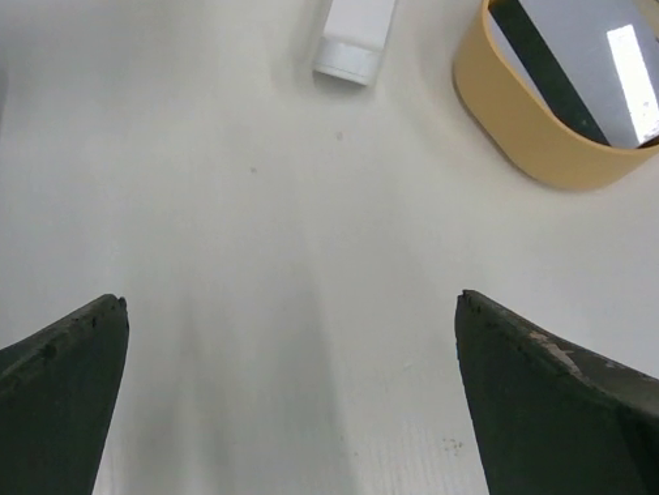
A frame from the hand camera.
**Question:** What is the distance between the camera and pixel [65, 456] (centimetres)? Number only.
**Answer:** 10.5

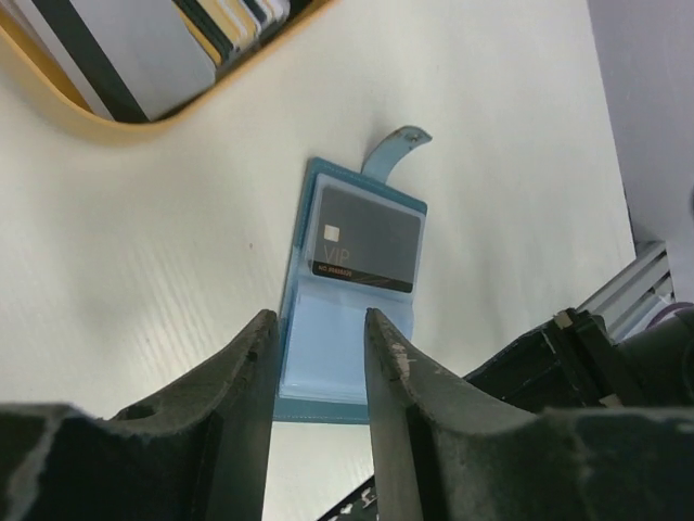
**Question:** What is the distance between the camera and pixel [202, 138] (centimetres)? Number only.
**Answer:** 24.8

